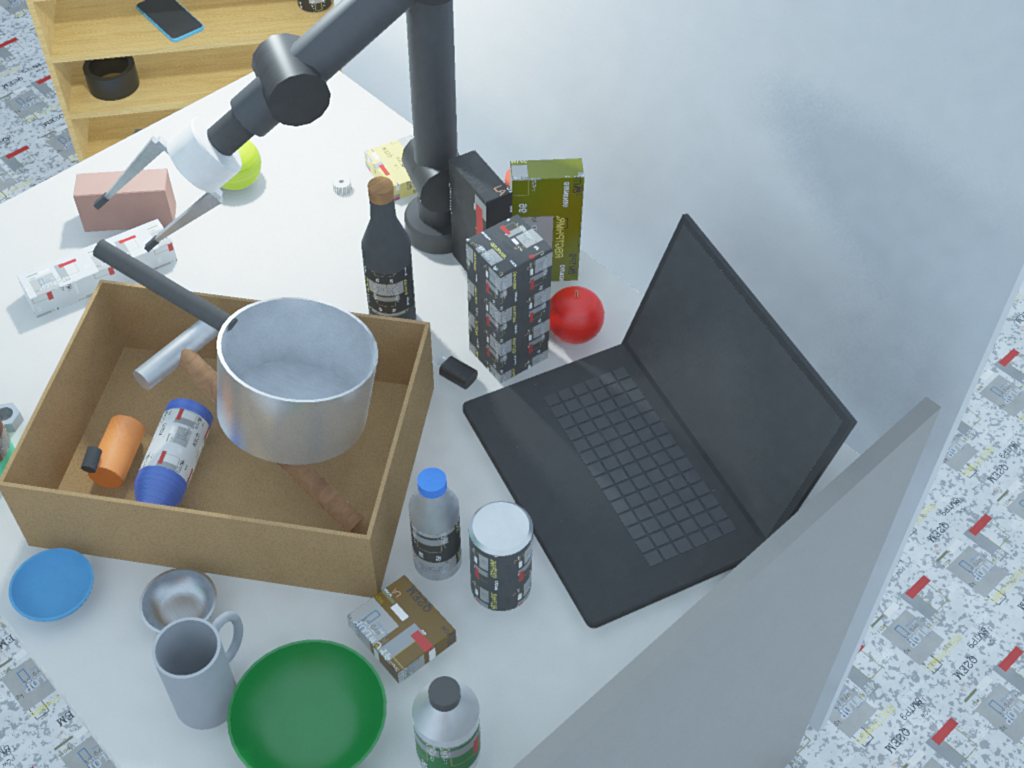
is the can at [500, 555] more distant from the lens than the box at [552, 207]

No.

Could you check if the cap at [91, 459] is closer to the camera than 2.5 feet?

No.

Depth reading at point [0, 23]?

Somewhere near 11.0 feet.

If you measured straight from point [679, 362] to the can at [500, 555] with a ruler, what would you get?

It comes to 1.2 feet.

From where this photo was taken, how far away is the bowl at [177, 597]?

I'd say 4.7 feet.

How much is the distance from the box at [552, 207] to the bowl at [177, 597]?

Roughly 2.1 feet.

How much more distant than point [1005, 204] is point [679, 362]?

Something like 0.9 feet.

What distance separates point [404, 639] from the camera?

Point [404, 639] sits about 4.5 feet away.

